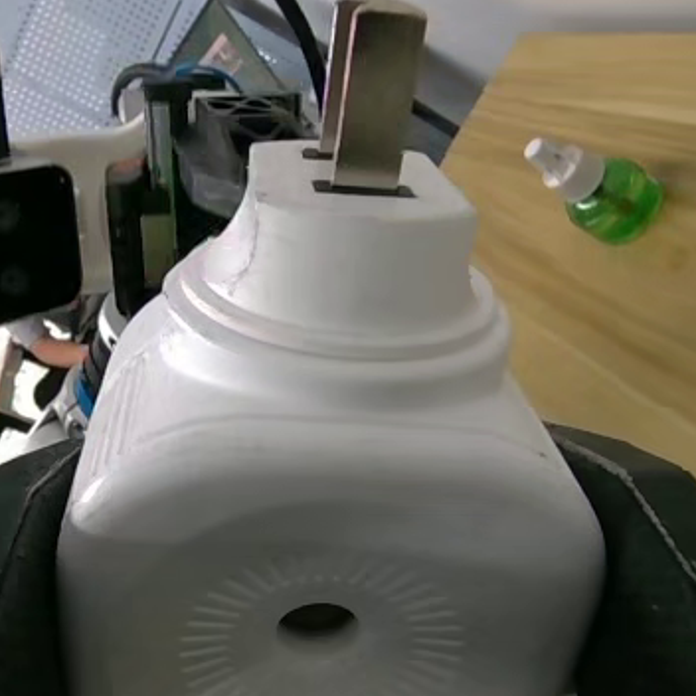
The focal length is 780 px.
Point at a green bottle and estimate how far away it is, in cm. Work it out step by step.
Position in the image: (615, 196)
Edge pixels: (569, 217), (604, 159)
Apparent size = √((604 − 569)² + (217 − 159)²) = 68 px
Physical size ≈ 3.6 cm
Distance = focal length × physical size ÷ apparent size = 780 × 3.6 ÷ 68 = 41.3 cm
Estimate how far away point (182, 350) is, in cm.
8.0
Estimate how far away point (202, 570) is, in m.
0.074
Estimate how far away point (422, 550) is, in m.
0.073
